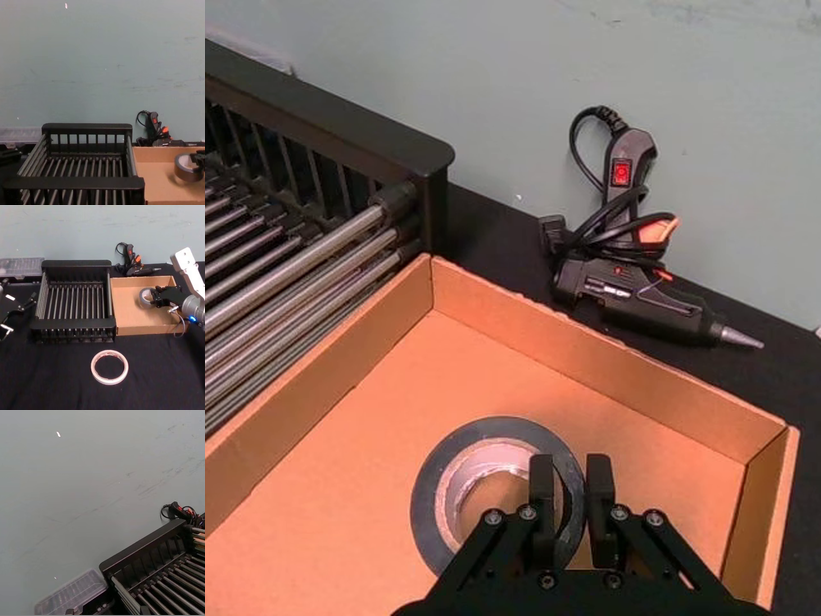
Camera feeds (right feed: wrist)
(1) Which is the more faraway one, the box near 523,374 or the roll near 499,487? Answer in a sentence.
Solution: Of the box near 523,374 and the roll near 499,487, the one sitting further away is the box.
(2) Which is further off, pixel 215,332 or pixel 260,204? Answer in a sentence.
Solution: Of pixel 215,332 and pixel 260,204, the one farther from the camera is pixel 260,204.
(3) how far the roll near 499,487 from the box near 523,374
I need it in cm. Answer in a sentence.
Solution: The segment joining the roll near 499,487 and the box near 523,374 has a length of 6.5 centimeters.
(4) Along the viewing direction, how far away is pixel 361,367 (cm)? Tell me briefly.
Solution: Pixel 361,367 lies at roughly 25.4 centimeters from the camera.
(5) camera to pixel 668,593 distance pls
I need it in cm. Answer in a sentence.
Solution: The distance from the camera to pixel 668,593 comes out to 11.3 centimeters.
